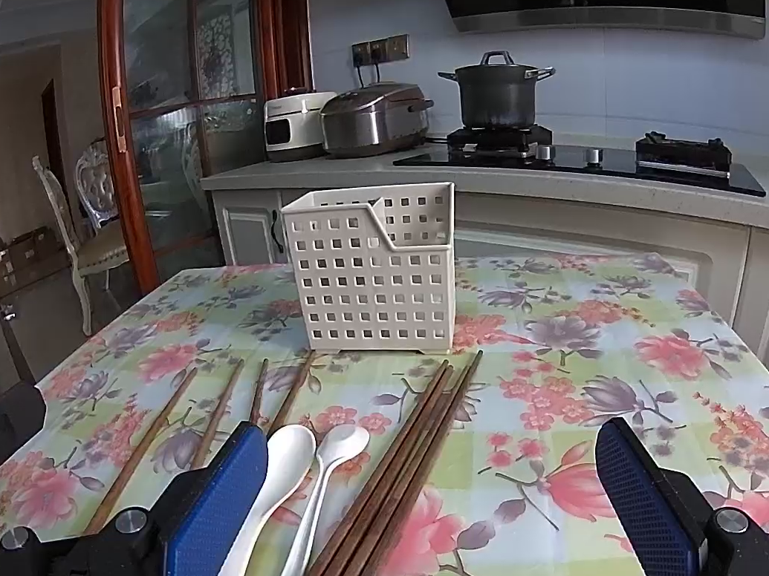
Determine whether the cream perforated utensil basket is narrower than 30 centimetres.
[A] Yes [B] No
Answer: A
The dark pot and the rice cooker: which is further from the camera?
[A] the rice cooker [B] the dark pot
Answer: A
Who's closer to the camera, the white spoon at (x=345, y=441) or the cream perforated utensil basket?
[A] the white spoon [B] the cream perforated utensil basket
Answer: A
